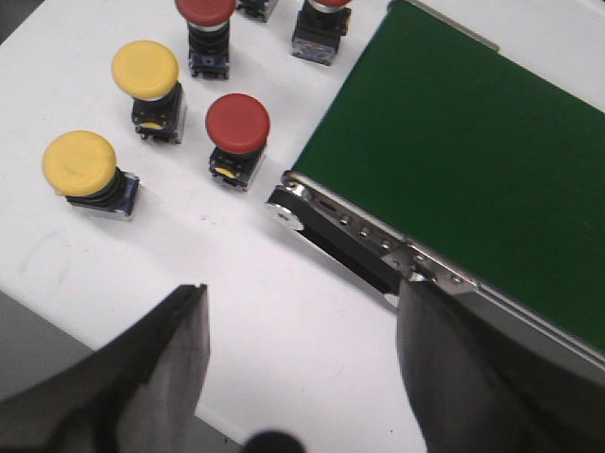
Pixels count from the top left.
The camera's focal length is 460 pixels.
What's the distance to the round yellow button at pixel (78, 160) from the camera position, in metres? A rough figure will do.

The round yellow button at pixel (78, 160) sits about 0.26 m away.

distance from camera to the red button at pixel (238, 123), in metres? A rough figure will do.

Its depth is about 0.27 m.

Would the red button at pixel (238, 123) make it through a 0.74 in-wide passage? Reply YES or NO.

NO

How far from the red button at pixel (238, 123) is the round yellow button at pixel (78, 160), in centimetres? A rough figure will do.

About 9 cm apart.

